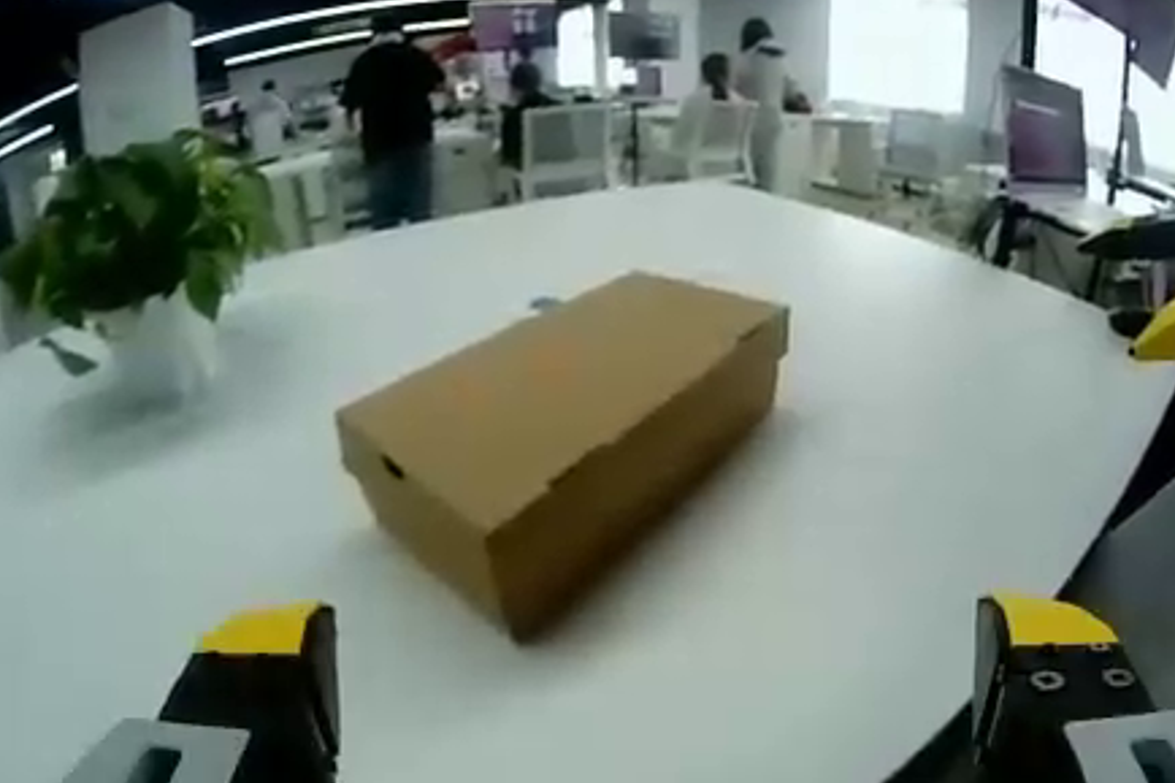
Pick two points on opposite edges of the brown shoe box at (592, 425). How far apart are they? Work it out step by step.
Real span ≈ 16.7 cm
Edge pixels: (505, 332), (669, 508)
Apparent span = √((669 − 505)² + (508 − 332)²) = 241 px
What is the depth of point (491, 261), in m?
0.85
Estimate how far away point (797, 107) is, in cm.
451.8
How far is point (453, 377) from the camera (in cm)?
34.7
